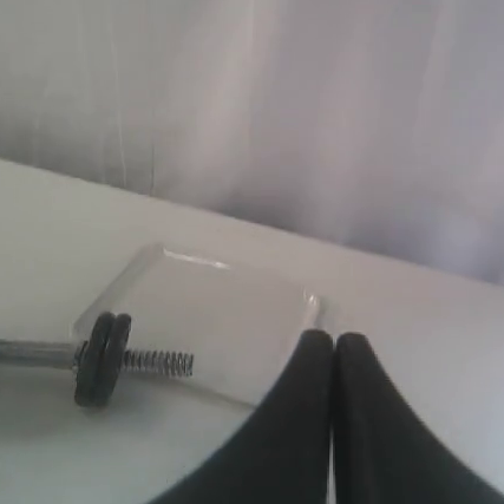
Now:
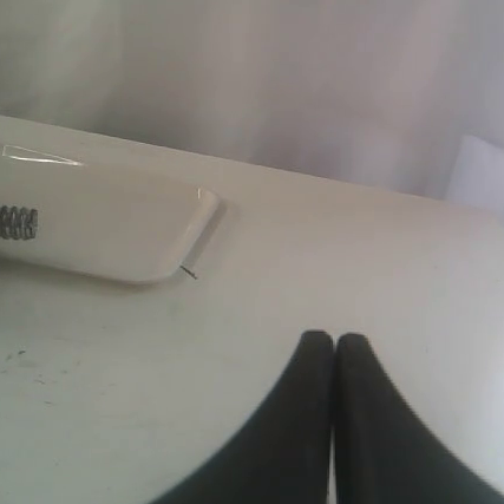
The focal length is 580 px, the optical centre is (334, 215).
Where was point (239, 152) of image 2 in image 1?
[344, 231]
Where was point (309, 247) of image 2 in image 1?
[394, 356]
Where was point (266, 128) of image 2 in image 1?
[367, 215]
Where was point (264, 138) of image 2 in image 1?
[366, 223]
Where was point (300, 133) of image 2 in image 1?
[395, 222]
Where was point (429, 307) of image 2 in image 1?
[482, 429]
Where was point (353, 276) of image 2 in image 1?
[426, 391]
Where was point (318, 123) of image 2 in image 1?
[411, 216]
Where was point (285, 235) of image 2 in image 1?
[376, 341]
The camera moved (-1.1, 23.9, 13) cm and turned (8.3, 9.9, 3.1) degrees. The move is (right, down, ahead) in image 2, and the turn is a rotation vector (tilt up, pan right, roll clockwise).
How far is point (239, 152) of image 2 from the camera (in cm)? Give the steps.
Same point in image 1: (344, 231)
Lens distortion: small
With the camera's turn undone = (344, 231) rotated by (-8.3, -9.9, -3.1) degrees = (246, 319)
Shift in y = 319 - 152 = 167 px
Pixels from centre = 319 - 215 = 104 px
Depth = (focal length · move down - pixels from centre · move ahead) / shift = (580 · 23.9 - 104 · 13) / 167 = (13862 - 1352) / 167 = 12510 / 167 = 74.9 cm
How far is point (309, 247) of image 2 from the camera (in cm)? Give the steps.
Same point in image 1: (394, 356)
Lens distortion: small
With the camera's turn undone = (394, 356) rotated by (-8.3, -9.9, -3.1) degrees = (304, 447)
Shift in y = 447 - 247 = 200 px
Pixels from centre = 447 - 215 = 232 px
Depth = (focal length · move down - pixels from centre · move ahead) / shift = (580 · 23.9 - 232 · 13) / 200 = (13862 - 3016) / 200 = 10846 / 200 = 54.2 cm
